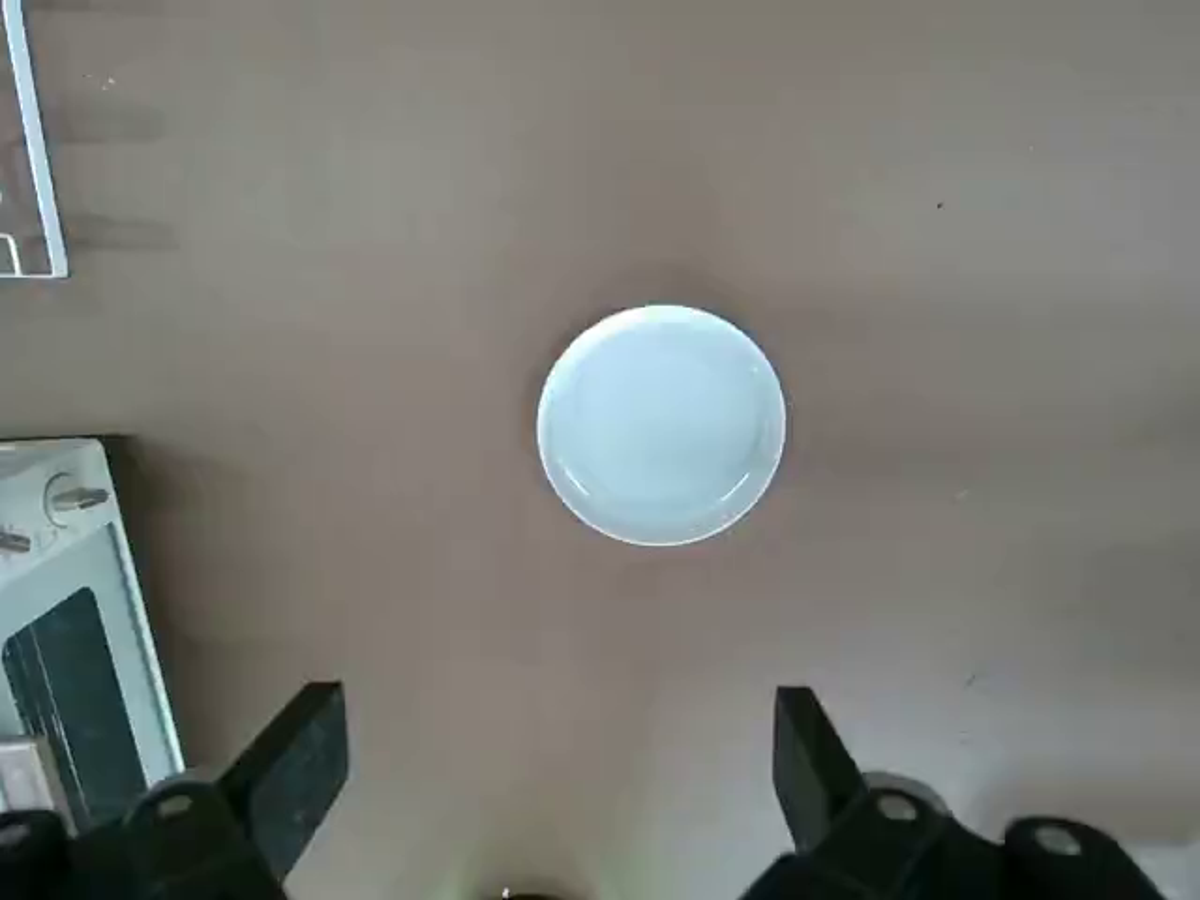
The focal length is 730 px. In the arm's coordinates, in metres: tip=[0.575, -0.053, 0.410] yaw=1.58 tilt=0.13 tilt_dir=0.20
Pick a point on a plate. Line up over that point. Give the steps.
Plate: pixel (660, 411)
Going straight down, the gripper lands at: (587, 389)
Error right in the picture: about 0.056 m
Error up in the picture: about -0.018 m
Picture right, in the arm's axes = (cos(yaw), sin(yaw)) = (cos(1.58), sin(1.58)) = (-0.009, 1.000)
Picture up, in the arm's axes = (-sin(yaw), cos(yaw)) = (-1.000, -0.009)
Move = error right * picture right + error up * picture up = 0.056 * (-0.009, 1.000) + (-0.018) * (-1.000, -0.009) = (0.017, 0.056) m
Target = tip + move = (0.575, -0.053) + (0.017, 0.056) = (0.592, 0.003) m
Length of the move = sqrt(0.017^2 + 0.056^2) = 0.059 m
Lined up to begin with (within 0.02 m)? 0.059 >= 0.02, so no
